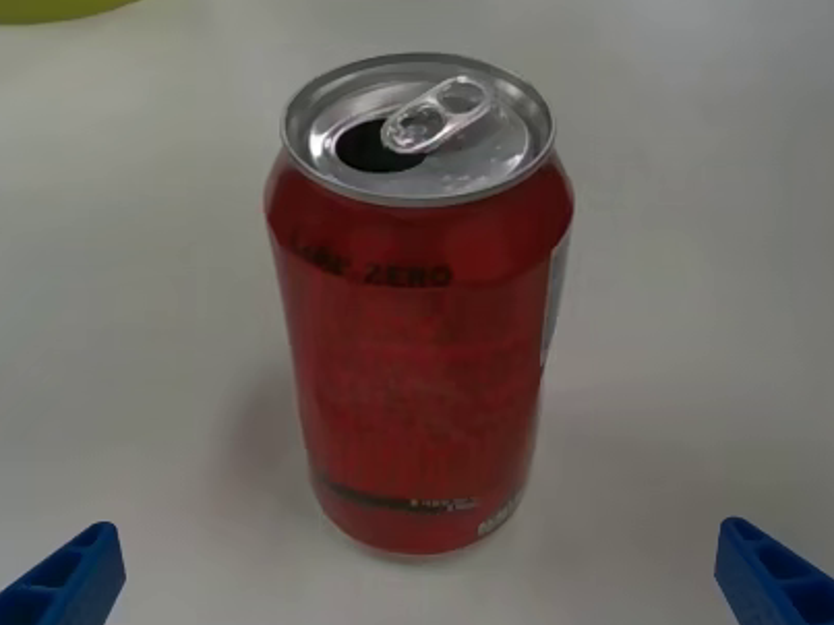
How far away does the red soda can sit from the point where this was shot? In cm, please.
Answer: 14.8
